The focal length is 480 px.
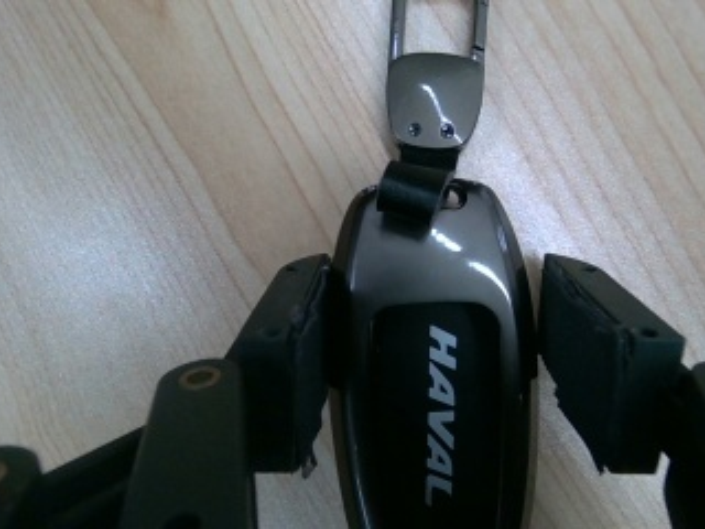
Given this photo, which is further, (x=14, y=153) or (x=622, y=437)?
(x=14, y=153)

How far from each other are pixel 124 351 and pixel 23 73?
6.9cm

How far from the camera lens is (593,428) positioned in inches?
2.83

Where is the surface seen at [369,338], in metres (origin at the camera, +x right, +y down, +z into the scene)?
(0.003, 0.013, 0.083)

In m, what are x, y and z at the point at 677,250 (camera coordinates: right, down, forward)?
(0.074, -0.003, 0.102)

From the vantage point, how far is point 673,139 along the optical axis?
0.10m

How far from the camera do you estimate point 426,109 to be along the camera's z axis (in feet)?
0.32

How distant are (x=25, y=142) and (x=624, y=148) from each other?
0.455ft

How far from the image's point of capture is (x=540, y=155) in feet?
0.35

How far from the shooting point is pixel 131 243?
11.5cm

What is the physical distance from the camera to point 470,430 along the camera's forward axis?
0.266 feet

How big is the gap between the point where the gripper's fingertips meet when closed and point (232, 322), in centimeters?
4.7

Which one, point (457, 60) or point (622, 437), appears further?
point (457, 60)

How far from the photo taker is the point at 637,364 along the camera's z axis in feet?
0.21

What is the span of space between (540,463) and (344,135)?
3.44 inches

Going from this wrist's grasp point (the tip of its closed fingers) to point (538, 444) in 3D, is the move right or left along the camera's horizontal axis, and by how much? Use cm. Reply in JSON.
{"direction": "right", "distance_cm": 2.3}

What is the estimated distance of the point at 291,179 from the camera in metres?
0.11

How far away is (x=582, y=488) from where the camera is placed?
0.10 m

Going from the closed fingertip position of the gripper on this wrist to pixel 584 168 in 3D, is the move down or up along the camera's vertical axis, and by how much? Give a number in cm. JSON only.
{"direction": "up", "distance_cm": 3.0}

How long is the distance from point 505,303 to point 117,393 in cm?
9.1

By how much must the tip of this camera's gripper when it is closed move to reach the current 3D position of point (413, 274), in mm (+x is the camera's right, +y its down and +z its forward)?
(-9, -7, -30)

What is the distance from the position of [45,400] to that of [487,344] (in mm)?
103

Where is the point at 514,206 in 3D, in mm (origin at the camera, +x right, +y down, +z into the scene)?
(37, -13, 106)

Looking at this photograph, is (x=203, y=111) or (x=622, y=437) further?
(x=203, y=111)
